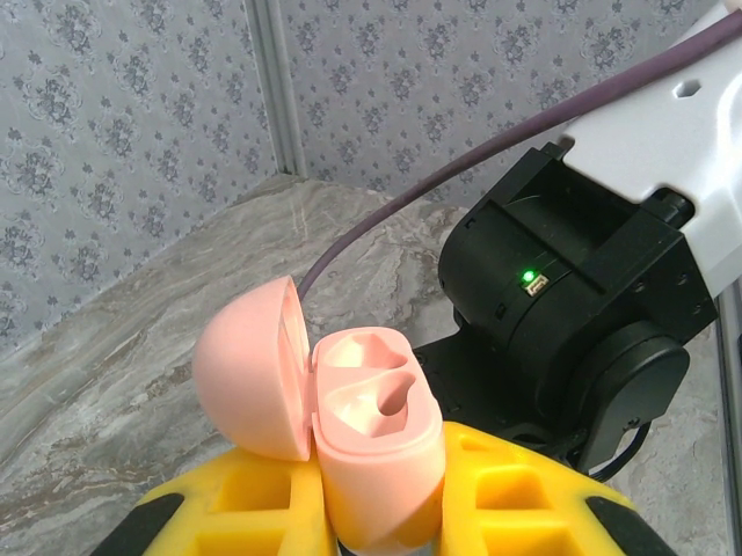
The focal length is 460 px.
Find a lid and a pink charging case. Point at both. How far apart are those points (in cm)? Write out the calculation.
Lid: at (251, 358), depth: about 6.3 cm
Pink charging case: at (362, 394), depth: about 8.0 cm
Difference in the image plane: about 1.8 cm
Depth difference = 8.0 - 6.3 = 1.7 cm
Total distance = sqrt(difference in the image plane^2 + depth difference^2) = sqrt(1.8^2 + 1.7^2) = 2.5 cm
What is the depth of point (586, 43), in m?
0.583
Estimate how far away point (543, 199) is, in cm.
15.9
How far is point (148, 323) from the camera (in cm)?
55.1
